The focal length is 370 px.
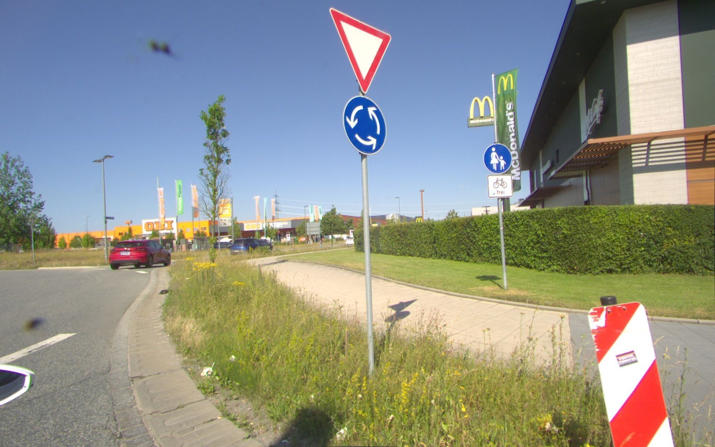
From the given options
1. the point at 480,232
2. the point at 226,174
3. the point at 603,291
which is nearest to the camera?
the point at 603,291

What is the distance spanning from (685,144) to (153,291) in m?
17.8

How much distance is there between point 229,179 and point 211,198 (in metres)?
0.93

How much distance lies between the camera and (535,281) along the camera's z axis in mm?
8839

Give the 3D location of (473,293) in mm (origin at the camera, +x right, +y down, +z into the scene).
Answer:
(2274, 1206, 7229)

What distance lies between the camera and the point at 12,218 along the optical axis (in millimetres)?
37795

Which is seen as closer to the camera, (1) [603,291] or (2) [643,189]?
(1) [603,291]

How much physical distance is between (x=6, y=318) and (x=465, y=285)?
895 centimetres

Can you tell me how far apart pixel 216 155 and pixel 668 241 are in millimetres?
13633

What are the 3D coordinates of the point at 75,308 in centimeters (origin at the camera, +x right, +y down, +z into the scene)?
(-573, 152, 741)

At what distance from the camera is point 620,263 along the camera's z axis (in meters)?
8.90

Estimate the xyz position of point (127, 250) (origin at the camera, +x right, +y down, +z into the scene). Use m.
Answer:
(-11.18, 0.96, 17.73)

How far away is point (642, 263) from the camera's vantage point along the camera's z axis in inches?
343

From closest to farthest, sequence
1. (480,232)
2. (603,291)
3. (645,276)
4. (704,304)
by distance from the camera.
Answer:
1. (704,304)
2. (603,291)
3. (645,276)
4. (480,232)

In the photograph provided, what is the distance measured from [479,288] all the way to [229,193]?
9672 mm

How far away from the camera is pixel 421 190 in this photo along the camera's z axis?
40.3 metres

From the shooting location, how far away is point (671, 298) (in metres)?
6.21

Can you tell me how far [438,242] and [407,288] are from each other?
7399 millimetres

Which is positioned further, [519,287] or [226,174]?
[226,174]

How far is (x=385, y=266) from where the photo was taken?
12975 mm

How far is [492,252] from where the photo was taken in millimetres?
12094

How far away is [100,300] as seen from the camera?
8343 mm

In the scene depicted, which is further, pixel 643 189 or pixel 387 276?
pixel 643 189
